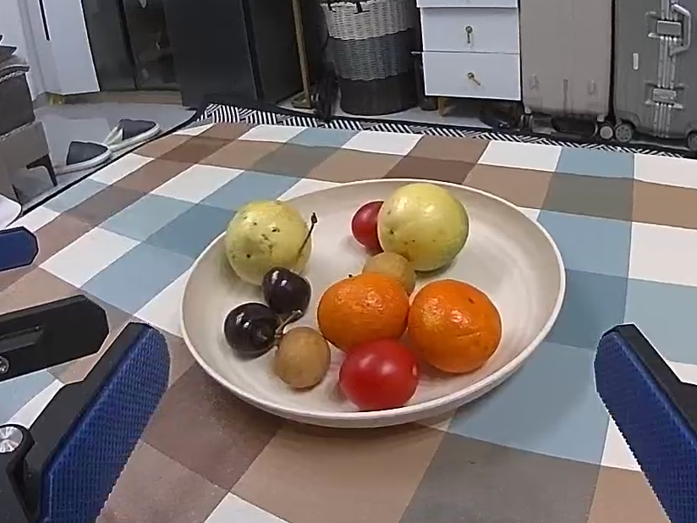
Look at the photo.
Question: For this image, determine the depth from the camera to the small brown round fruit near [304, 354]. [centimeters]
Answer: The small brown round fruit near [304, 354] sits about 23.6 centimeters away.

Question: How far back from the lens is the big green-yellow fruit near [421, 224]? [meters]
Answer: I'd estimate 0.303 meters.

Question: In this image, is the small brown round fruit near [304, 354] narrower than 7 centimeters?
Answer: yes

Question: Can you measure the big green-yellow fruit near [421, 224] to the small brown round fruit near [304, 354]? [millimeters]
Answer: Best guess: 107 millimeters.

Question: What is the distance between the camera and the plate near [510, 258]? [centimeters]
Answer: Maybe 32.3 centimeters.

